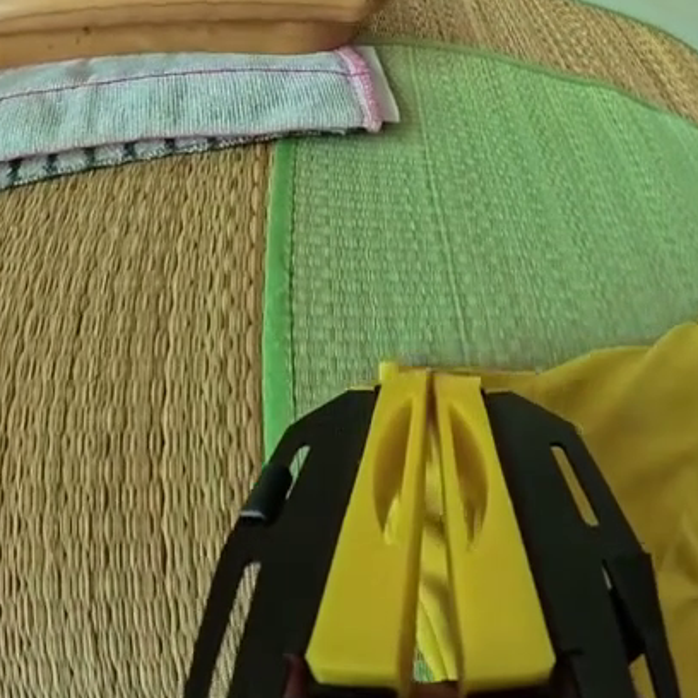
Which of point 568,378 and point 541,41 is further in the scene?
point 541,41

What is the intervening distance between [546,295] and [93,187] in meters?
0.340

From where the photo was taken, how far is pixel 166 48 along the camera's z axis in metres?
0.367

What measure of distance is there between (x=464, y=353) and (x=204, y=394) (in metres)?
0.158

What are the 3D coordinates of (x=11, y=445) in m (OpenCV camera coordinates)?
(-0.188, 0.047, 0.228)

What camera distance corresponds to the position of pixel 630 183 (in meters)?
0.424

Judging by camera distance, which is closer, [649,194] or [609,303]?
[609,303]

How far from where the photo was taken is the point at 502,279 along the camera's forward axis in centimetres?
33.1

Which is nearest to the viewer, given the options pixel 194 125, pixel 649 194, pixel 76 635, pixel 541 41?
pixel 76 635

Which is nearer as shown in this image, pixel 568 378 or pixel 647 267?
pixel 568 378

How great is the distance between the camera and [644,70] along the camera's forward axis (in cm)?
58.6

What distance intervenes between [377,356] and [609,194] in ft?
1.005

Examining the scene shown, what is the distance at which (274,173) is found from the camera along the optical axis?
345mm

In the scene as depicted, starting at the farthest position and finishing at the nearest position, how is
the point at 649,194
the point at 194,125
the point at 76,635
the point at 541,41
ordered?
1. the point at 541,41
2. the point at 649,194
3. the point at 194,125
4. the point at 76,635

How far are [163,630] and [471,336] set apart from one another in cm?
24.6

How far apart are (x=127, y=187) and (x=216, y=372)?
0.164 m

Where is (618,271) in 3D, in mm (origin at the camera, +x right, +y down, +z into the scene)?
(223, -70, 358)

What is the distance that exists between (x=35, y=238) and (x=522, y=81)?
1.635ft

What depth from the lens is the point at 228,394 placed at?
0.865 feet

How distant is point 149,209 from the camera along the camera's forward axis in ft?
1.036

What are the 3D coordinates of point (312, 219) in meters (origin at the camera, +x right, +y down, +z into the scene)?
(-0.027, -0.089, 0.330)

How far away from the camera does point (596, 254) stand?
36.3 centimetres

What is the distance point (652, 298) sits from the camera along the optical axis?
0.350m
